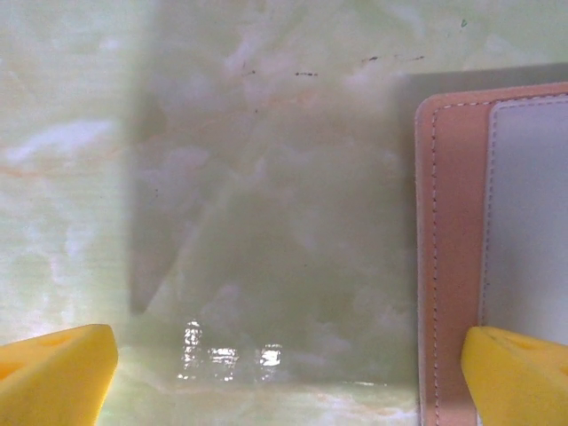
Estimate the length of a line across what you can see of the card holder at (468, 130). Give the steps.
Real size ≈ 3.6 cm
Edge pixels: (418, 254), (561, 254)
Apparent size = 561 - 418 = 143 px
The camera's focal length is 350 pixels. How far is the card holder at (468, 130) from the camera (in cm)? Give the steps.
Distance from the camera = focal length * real size / apparent size = 350 * 3.6 / 143 = 8.8 cm
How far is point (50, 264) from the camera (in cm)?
9.6
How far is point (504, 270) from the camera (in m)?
0.091
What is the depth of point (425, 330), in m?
0.096
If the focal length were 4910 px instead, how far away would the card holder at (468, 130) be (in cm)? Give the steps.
Distance from the camera = focal length * real size / apparent size = 4910 * 3.6 / 143 = 123.6 cm
